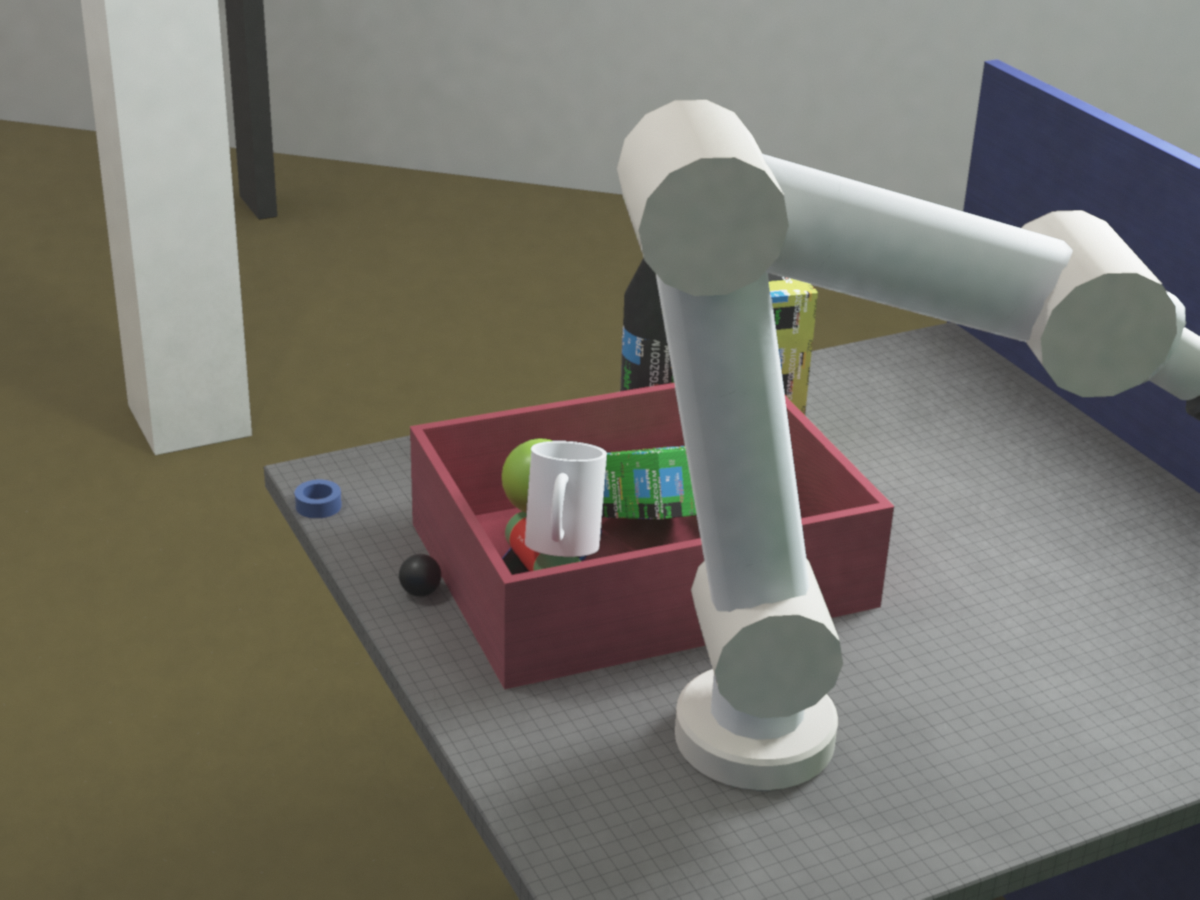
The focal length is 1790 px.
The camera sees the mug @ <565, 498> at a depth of 170 centimeters.
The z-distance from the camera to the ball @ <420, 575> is 177 centimeters.
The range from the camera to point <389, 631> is 174 centimeters.
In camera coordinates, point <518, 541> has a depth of 180 centimeters.
